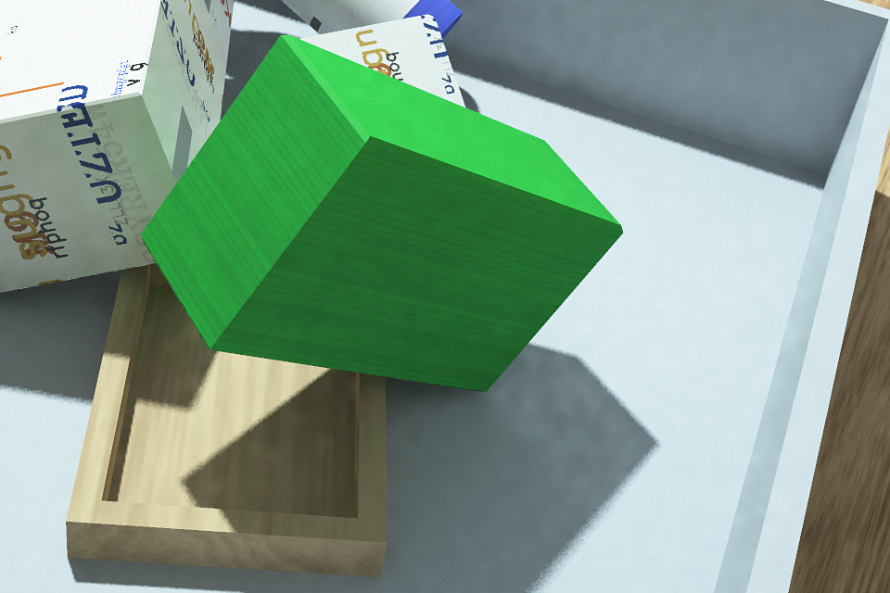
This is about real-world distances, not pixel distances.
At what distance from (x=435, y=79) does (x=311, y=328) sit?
17.0 cm

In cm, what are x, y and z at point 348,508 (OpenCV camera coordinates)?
(-2.7, 5.9, 38.9)

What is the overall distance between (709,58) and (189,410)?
0.269 m

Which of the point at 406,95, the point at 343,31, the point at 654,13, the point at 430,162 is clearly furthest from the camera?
the point at 654,13

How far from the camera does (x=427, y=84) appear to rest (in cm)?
50.5

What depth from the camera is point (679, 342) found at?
47.2cm

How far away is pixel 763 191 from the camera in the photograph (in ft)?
1.813

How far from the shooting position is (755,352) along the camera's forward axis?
0.473 m

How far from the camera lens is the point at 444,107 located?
390mm

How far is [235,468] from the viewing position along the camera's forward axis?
15.50 inches

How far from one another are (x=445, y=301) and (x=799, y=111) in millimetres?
234

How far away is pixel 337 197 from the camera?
33.3 cm

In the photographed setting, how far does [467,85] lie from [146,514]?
27.8 cm

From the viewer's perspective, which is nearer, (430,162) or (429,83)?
(430,162)

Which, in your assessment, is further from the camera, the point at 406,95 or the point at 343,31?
the point at 343,31

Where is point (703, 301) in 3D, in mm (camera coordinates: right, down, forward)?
(92, 2, 491)

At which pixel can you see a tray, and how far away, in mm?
[225, 452], 398 mm

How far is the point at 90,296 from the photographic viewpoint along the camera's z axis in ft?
1.460
